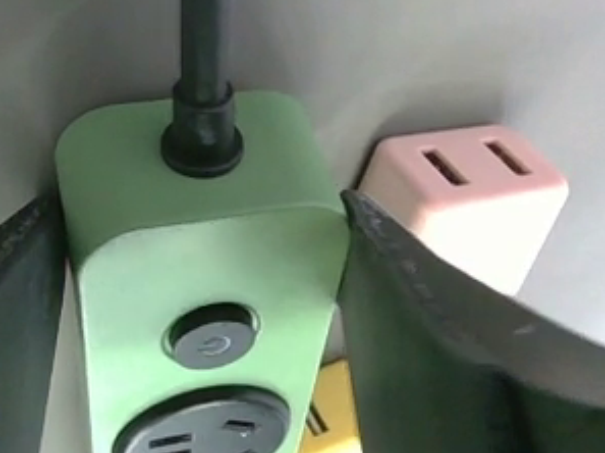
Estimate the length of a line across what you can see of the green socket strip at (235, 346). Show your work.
True size ≈ 4.4 cm
Edges: (87, 363), (324, 336)
Size in pixels = √((324 - 87)² + (363 - 336)²) = 239 px
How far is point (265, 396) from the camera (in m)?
0.152
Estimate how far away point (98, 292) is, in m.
0.122
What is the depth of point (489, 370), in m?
0.071
